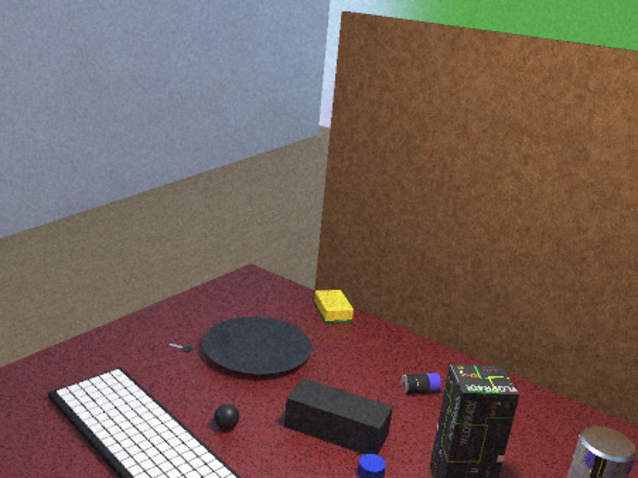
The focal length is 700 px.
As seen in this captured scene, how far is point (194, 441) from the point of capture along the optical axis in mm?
1014

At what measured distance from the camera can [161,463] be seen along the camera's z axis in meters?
0.967

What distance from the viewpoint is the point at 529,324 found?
1.581 meters

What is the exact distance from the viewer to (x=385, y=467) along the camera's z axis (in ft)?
3.276

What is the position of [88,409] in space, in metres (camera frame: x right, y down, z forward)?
(-0.359, 0.266, 1.060)

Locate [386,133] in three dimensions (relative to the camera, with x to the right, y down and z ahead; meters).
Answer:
(0.161, -0.251, 1.680)

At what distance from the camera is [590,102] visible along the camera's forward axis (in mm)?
1386

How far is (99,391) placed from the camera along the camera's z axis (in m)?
1.111

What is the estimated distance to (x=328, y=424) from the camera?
1.058 m

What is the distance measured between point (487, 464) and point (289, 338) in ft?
1.595

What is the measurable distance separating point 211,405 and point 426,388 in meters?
0.370

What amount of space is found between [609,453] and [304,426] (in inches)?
17.00

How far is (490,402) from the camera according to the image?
0.914 metres

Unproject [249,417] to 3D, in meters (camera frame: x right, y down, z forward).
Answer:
(-0.112, 0.288, 1.107)

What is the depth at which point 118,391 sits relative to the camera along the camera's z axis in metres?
1.114

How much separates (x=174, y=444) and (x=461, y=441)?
0.410 m
